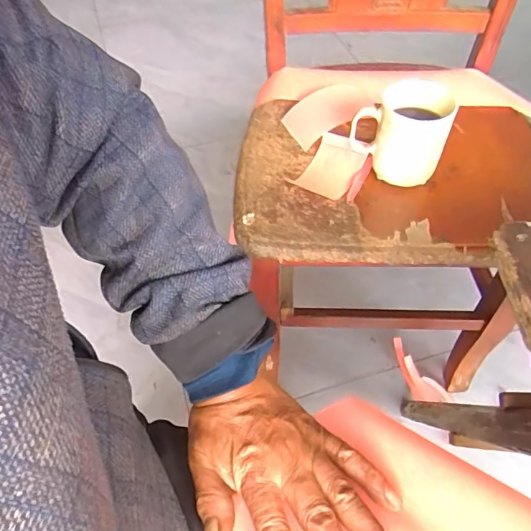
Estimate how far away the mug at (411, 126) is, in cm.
58.6
